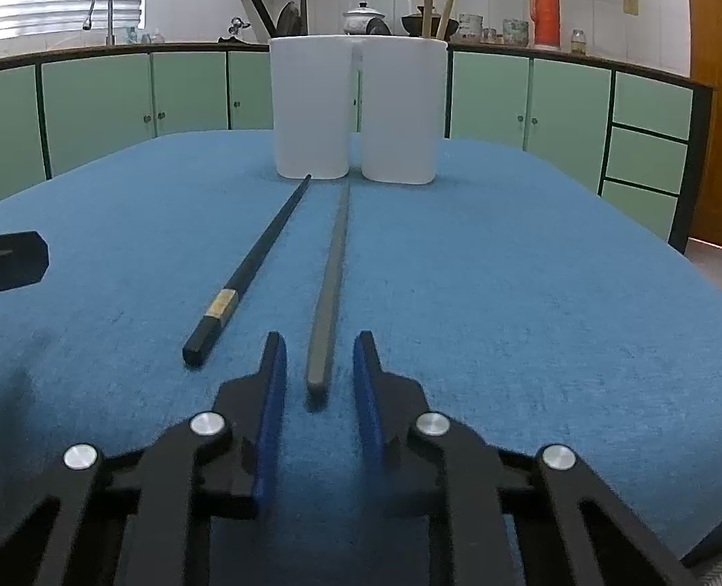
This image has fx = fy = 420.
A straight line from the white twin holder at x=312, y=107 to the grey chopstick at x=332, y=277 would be 205 mm long.
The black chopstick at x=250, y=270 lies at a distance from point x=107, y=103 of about 1537 mm.
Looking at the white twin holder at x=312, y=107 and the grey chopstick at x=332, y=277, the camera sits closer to the grey chopstick.
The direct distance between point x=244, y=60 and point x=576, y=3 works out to 1793 mm.
